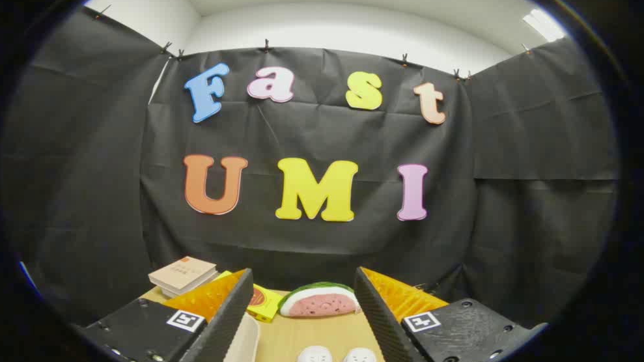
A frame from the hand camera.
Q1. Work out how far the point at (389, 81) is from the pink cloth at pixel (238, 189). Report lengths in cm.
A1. Not in this picture.

Q2. Find a watermelon slice and give the pixel.
A2. (320, 299)

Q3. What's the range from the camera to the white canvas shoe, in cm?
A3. Can't see any white canvas shoe.

Q4. Is there a yellow packet in this image? (Y/N)
A4. Y.

